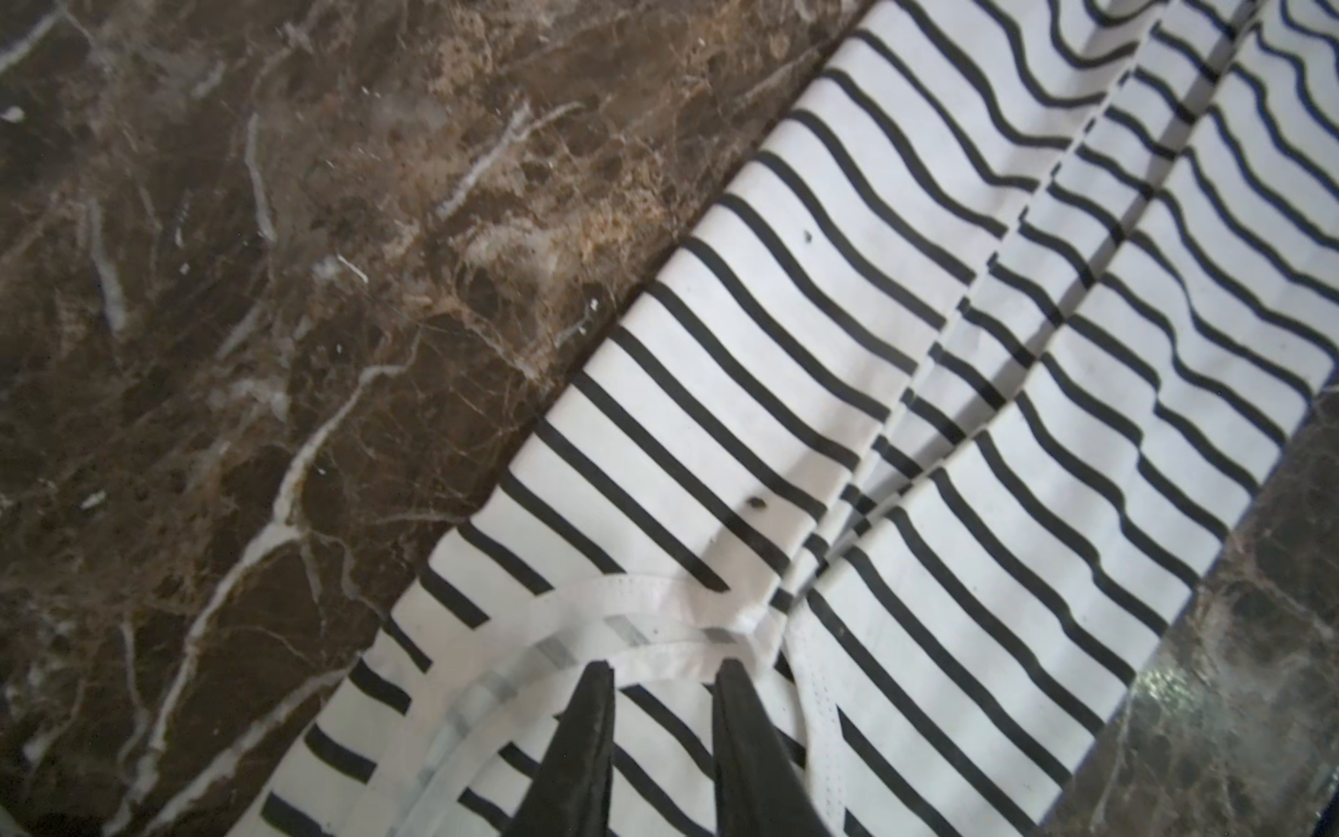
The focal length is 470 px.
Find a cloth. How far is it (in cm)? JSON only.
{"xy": [899, 463], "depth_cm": 15.9}
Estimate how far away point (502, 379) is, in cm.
15.5
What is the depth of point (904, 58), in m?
0.167
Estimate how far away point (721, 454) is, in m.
0.154
